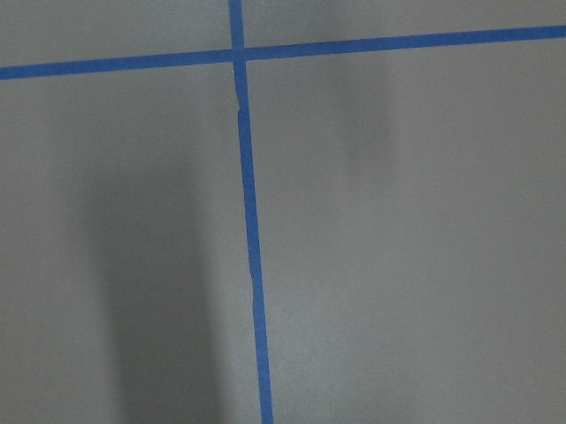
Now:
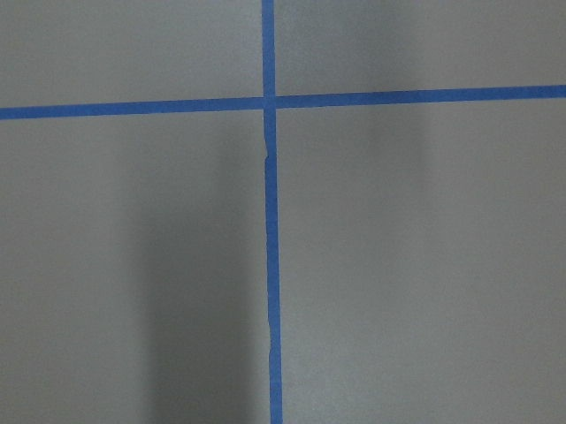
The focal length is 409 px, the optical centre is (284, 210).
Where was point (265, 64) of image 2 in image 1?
[232, 14]
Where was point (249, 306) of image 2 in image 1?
[231, 259]
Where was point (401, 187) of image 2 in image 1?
[372, 135]
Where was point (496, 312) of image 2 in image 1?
[465, 250]
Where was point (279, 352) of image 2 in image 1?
[262, 301]
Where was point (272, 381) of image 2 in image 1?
[257, 329]
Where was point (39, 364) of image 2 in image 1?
[21, 331]
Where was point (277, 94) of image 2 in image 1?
[246, 45]
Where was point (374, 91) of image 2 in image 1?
[343, 39]
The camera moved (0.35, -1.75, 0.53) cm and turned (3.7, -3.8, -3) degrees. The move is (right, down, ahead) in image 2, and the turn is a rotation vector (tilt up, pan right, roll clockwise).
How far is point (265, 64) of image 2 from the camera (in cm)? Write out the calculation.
Same point in image 1: (232, 14)
Lens distortion: small
With the camera's turn undone = (232, 14) rotated by (-3.7, 3.8, 3) degrees = (270, 45)
Disparity in y = 45 − 64 = -19 px
Pixels from centre = 45 − 210 = -165 px
Depth = (focal length × move down − pixels from centre × move ahead) ÷ disparity = (409 × (-1.75) − (-165) × 0.53) ÷ (-19) = (-715.75 − (-87.45)) ÷ (-19) = -628.3 ÷ (-19) = 33.1 cm
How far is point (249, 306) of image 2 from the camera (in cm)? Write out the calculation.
Same point in image 1: (231, 259)
Lens distortion: small
With the camera's turn undone = (231, 259) rotated by (-3.7, 3.8, 3) degrees = (255, 283)
Disparity in y = 283 − 306 = -23 px
Pixels from centre = 283 − 210 = 73 px
Depth = (focal length × move down − pixels from centre × move ahead) ÷ disparity = (409 × (-1.75) − 73 × 0.53) ÷ (-23) = (-715.75 − 38.69) ÷ (-23) = -754.44 ÷ (-23) = 32.8 cm
